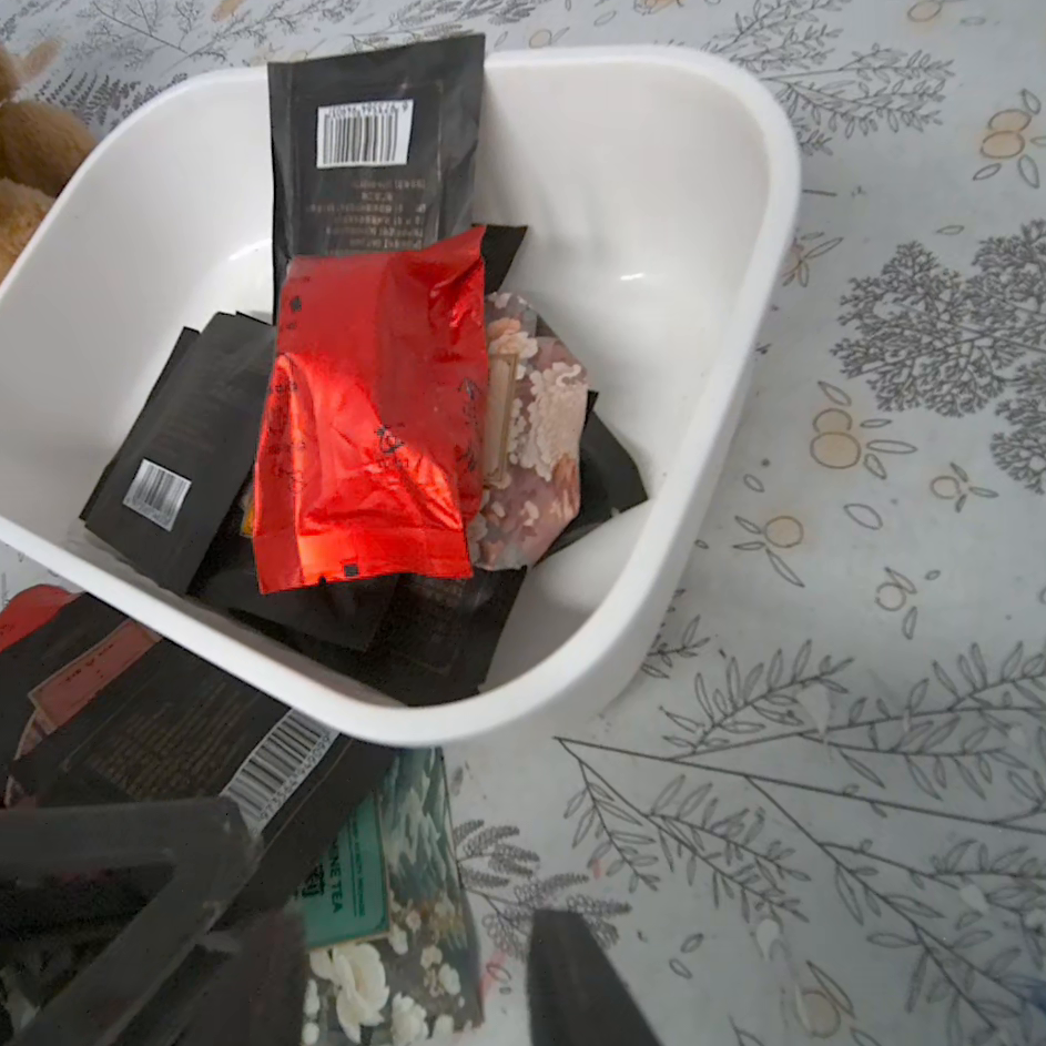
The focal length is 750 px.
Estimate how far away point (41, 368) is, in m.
0.270
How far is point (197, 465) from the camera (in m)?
0.236
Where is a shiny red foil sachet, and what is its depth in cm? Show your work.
Pixel: (371, 491)
Edge pixels: (265, 410), (480, 410)
Span in the image = 480 - 265 = 215 px
Physical span ≈ 5.1 cm
Depth = focal length * physical span / span in the image = 750 * 5.1 / 215 = 17.8 cm
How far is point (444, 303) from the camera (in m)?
0.194
